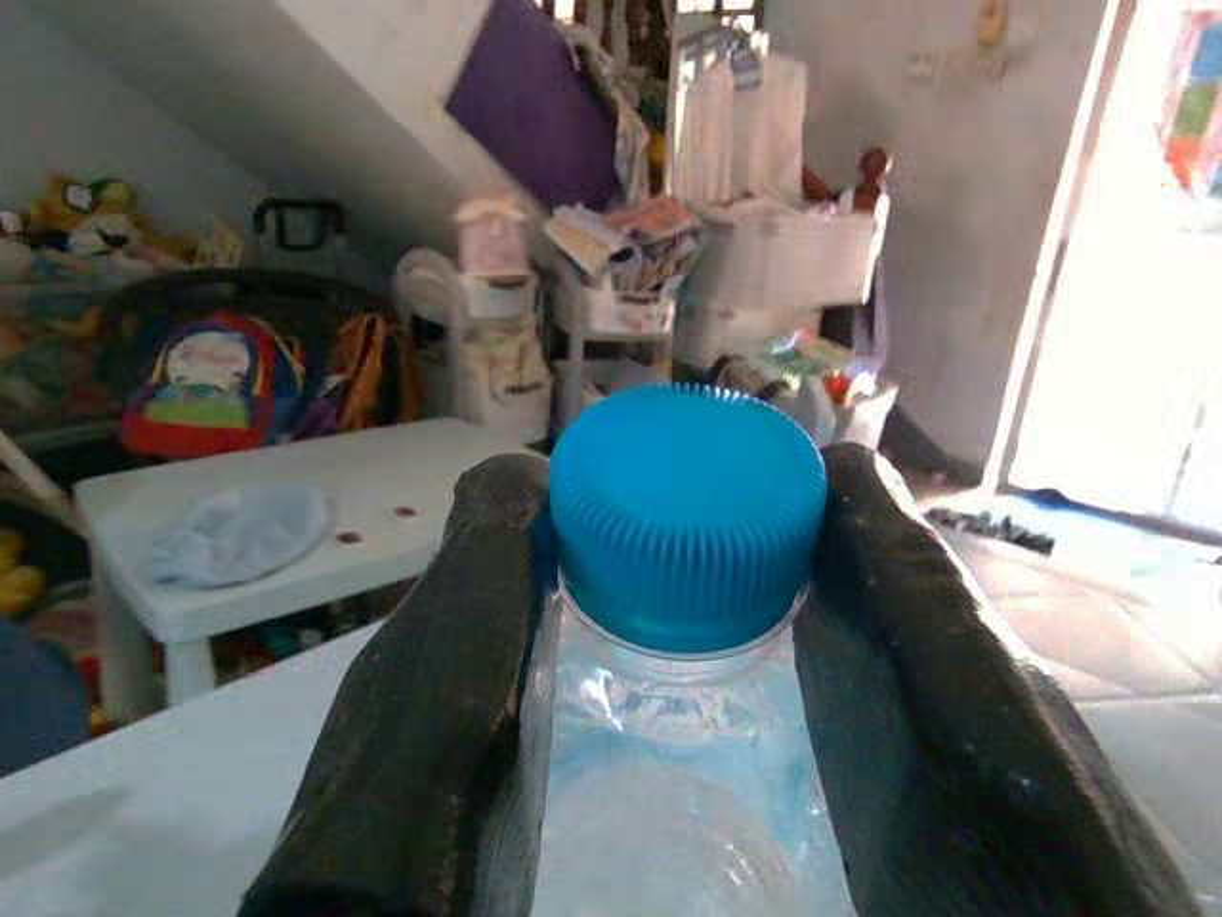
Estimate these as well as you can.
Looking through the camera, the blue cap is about 79 mm away.
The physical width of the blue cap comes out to 27 mm.
